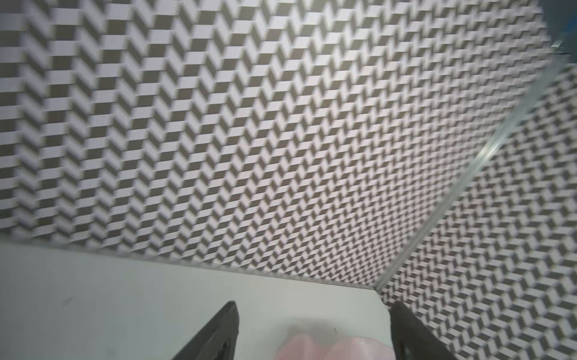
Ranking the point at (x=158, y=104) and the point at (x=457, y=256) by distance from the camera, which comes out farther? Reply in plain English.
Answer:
I'd go with the point at (x=457, y=256).
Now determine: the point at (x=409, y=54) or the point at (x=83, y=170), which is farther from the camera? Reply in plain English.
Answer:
It would be the point at (x=409, y=54).
